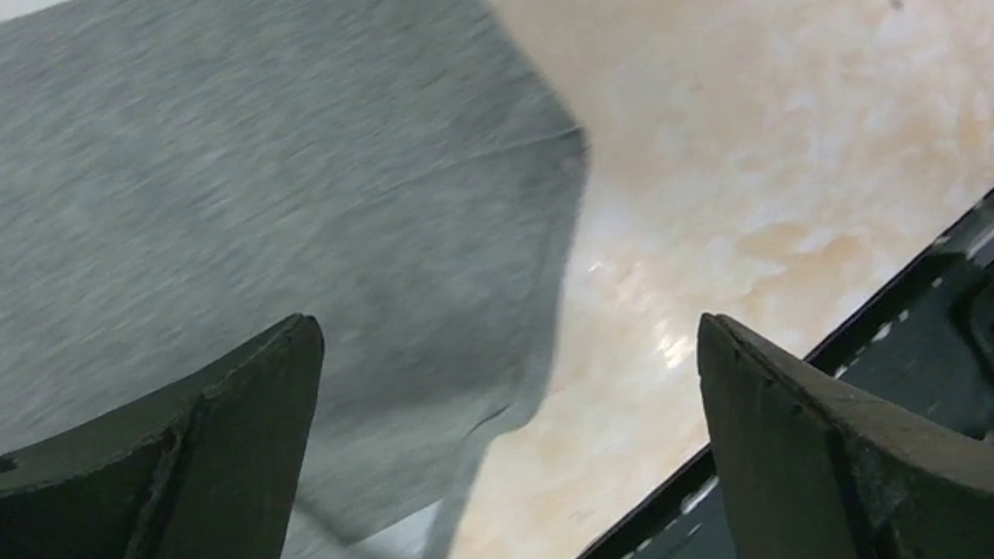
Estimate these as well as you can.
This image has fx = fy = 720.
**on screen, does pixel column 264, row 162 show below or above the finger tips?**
above

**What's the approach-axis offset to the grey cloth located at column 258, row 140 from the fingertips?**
85 mm

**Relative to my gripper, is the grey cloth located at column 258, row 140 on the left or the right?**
left

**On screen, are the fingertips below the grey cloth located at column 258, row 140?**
yes

